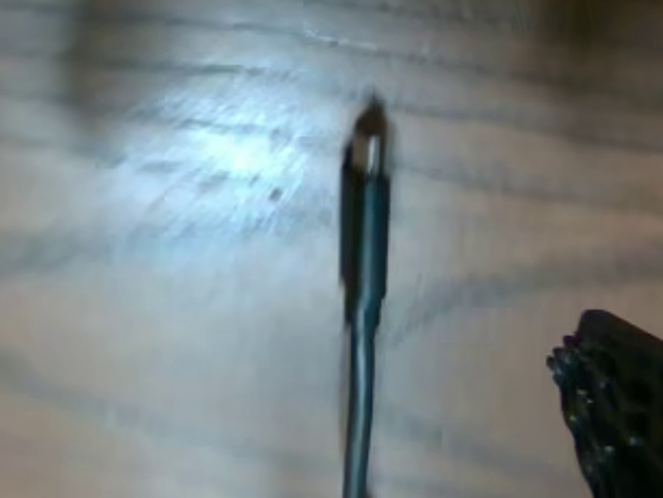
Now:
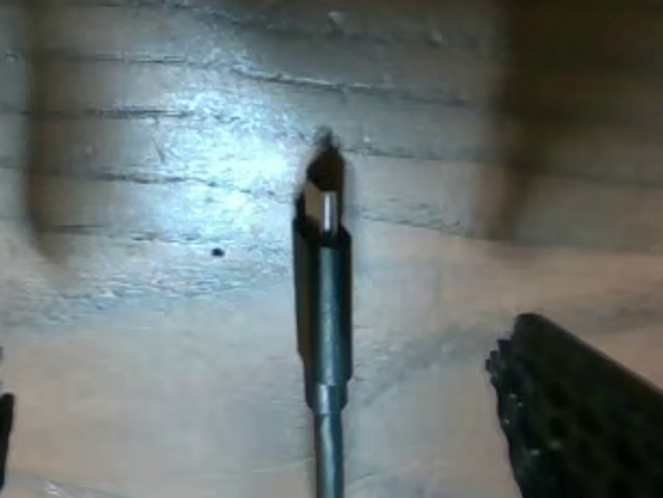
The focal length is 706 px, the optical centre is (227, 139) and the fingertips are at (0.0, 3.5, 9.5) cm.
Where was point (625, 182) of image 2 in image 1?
[621, 148]
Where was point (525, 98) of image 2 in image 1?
[539, 69]
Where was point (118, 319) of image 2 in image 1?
[182, 254]
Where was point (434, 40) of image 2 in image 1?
[464, 16]
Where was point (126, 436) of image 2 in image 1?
[180, 367]
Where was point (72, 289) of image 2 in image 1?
[146, 224]
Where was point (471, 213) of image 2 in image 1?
[491, 169]
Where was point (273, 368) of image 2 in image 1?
[317, 303]
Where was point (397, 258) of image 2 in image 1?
[427, 207]
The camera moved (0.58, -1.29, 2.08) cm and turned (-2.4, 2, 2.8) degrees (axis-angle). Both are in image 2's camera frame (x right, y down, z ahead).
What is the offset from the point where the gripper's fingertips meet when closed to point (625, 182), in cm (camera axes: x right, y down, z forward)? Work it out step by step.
Match in image 1: (621, 148)
Lens distortion: small
With the camera's turn undone = (621, 148) rotated by (2.4, -2, -2.8) degrees = (589, 100)
Shift in y = 100 - 182 = -82 px
Pixels from centre = 100 - 139 = -39 px
Depth = (focal length · move down - pixels from centre · move ahead) / shift = (706 · (-1.29) - (-39) · 2.08) / (-82) = (-910.74 - (-81.12)) / (-82) = -829.62 / (-82) = 10.1 cm
Right of the camera = (x - centre x) · depth / focal length = (625 - 227) · 10.1 / 706 = 5.7 cm
Down from the camera = (y - centre y) · depth / focal length = (182 - 139) · 10.1 / 706 = 0.6 cm
From the fingertips = (right, down, depth) - fingertips = (5.7, 0.6, 10.1) - (0.0, 3.5, 9.5) = (5.7, -2.9, 0.6) cm
Between the fingers? no
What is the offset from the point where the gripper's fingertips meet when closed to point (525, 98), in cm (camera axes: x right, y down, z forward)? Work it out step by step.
Match in image 1: (539, 69)
Lens distortion: small
With the camera's turn undone = (539, 69) rotated by (2.4, -2, -2.8) degrees = (507, 26)
Shift in y = 26 - 98 = -72 px
Pixels from centre = 26 - 139 = -113 px
Depth = (focal length · move down - pixels from centre · move ahead) / shift = (706 · (-1.29) - (-113) · 2.08) / (-72) = (-910.74 - (-235.04)) / (-72) = -675.7 / (-72) = 9.4 cm
Right of the camera = (x - centre x) · depth / focal length = (525 - 227) · 9.4 / 706 = 4.0 cm
Down from the camera = (y - centre y) · depth / focal length = (98 - 139) · 9.4 / 706 = -0.5 cm
From the fingertips = (right, down, depth) - fingertips = (4.0, -0.5, 9.4) - (0.0, 3.5, 9.5) = (4.0, -4.0, -0.1) cm
Between the fingers? no
